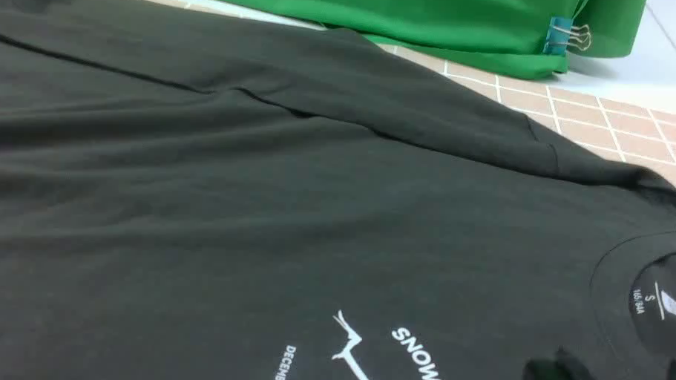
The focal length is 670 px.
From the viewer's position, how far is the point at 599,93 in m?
0.581

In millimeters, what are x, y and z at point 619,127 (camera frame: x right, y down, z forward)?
(223, -50, 529)

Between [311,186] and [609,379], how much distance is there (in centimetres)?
19.6

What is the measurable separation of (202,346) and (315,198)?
13.0cm

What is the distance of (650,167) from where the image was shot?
482 mm

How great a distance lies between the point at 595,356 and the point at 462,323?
0.214 feet

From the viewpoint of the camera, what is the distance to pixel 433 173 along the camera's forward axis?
1.437 ft

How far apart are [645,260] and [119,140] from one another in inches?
12.50

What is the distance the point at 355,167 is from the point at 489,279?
120 millimetres

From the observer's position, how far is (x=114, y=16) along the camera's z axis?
1.806 ft

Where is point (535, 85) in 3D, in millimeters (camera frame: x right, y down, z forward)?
(168, -88, 572)

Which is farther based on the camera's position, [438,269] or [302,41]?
[302,41]

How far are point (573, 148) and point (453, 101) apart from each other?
0.319ft

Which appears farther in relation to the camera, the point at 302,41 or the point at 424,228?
the point at 302,41

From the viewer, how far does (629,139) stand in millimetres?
514

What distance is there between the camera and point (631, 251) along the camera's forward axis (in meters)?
0.392

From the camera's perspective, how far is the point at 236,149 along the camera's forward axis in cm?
42.3

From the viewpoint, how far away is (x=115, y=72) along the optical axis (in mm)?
477

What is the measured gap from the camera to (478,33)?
58.9cm

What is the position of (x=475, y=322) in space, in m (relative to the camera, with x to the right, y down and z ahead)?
(0.068, 0.065, 0.327)

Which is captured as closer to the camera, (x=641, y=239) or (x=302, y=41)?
(x=641, y=239)
